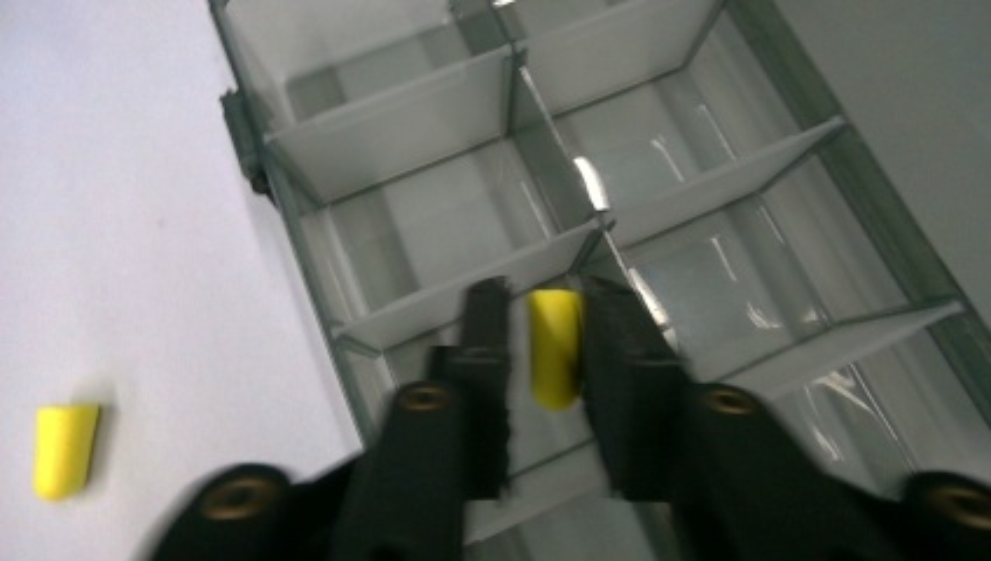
(1) In image coordinates, is the yellow earplug @ <557, 347> located right or left of the box @ <749, 220>?
[A] left [B] right
Solution: A
(2) In the image, does the box @ <749, 220> appear up or down from the yellow earplug @ <557, 347>?
[A] down [B] up
Solution: B
(3) The box @ <749, 220> stays put while the yellow earplug @ <557, 347> is moved to it. Is that move closer to the camera or farther from the camera?
[A] farther [B] closer
Solution: A
